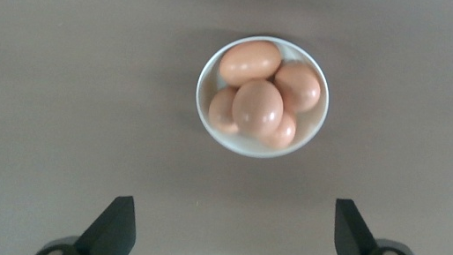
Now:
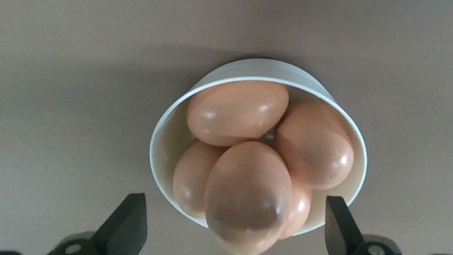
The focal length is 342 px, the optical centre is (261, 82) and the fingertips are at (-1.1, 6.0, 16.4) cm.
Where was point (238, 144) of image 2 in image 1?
[251, 81]
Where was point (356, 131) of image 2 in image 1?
[322, 76]
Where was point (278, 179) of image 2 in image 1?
[275, 100]
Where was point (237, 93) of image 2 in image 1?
[251, 50]
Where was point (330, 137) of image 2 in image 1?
[306, 78]
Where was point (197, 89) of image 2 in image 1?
[228, 46]
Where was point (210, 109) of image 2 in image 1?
[234, 60]
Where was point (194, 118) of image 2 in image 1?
[224, 67]
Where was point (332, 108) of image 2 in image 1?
[309, 64]
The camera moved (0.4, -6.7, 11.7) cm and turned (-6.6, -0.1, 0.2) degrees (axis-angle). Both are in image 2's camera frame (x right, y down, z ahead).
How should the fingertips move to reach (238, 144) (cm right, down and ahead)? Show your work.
Match in image 1: (251, 81)
Lens distortion: small
Without the rotation = (251, 81) rotated by (6.6, 0.1, -0.2) degrees = (251, 41)
Parallax in y = 41 - 144 = -103 px
Pixels from centre = 41 - 82 = -41 px
Depth = (focal length × move down - pixels from centre × move ahead) / parallax = (342 × (-6.7) - (-41) × 11.7) / (-103) = (-2291.4 - (-479.7)) / (-103) = -1811.7 / (-103) = 17.6 cm
Right of the camera = (x - centre x) × depth / focal length = (238 - 261) × 17.6 / 342 = -1.2 cm
Down from the camera = (y - centre y) × depth / focal length = (144 - 82) × 17.6 / 342 = 3.2 cm
Offset = (right, down, depth) - fingertips = (-1.2, 3.2, 17.6) - (-1.1, 6.0, 16.4) = (-0.1, -2.8, 1.2) cm
Between the fingers? no
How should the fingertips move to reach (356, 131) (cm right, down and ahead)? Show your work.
Match in image 1: (322, 76)
Lens distortion: small
Without the rotation = (322, 76) rotated by (6.6, 0.1, -0.2) degrees = (323, 36)
Parallax in y = 36 - 131 = -95 px
Pixels from centre = 36 - 82 = -46 px
Depth = (focal length × move down - pixels from centre × move ahead) / parallax = (342 × (-6.7) - (-46) × 11.7) / (-95) = (-2291.4 - (-538.2)) / (-95) = -1753.2 / (-95) = 18.5 cm
Right of the camera = (x - centre x) × depth / focal length = (356 - 261) × 18.5 / 342 = 5.1 cm
Down from the camera = (y - centre y) × depth / focal length = (131 - 82) × 18.5 / 342 = 2.7 cm
Offset = (right, down, depth) - fingertips = (5.1, 2.7, 18.5) - (-1.1, 6.0, 16.4) = (6.2, -3.3, 2.1) cm
Between the fingers? no
